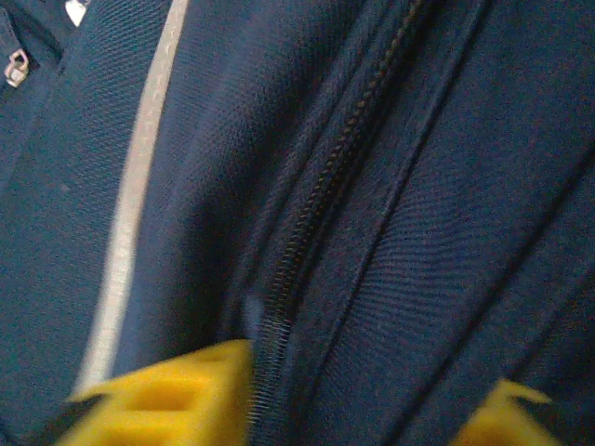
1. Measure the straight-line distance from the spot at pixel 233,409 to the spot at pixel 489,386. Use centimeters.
Just about 4.8 cm.
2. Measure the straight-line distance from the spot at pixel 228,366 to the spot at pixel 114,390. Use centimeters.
Just about 2.1 cm.
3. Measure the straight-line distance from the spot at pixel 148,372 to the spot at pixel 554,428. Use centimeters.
Just about 7.1 cm.
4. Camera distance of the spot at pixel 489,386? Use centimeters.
Maybe 6.6 cm.
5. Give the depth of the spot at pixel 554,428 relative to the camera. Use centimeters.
5.5 cm from the camera.
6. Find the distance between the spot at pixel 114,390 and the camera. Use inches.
Roughly 2.6 in.
